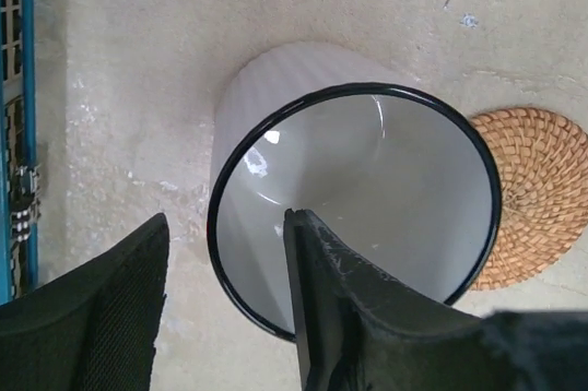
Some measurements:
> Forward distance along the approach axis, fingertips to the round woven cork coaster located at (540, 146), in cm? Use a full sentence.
The round woven cork coaster located at (540, 146) lies ahead of the gripper tips, along the gripper axis, by 7.6 centimeters.
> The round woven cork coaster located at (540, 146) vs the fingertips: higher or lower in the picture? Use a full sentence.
In the picture, the round woven cork coaster located at (540, 146) appears higher than the fingertips.
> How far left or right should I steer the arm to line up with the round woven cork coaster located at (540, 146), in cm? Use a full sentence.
The TCP must translate sideways to align with the round woven cork coaster located at (540, 146), by 15.0 centimeters to the right.
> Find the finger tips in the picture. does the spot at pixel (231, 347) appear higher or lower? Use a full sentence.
In the picture, the spot at pixel (231, 347) appears lower than the finger tips.
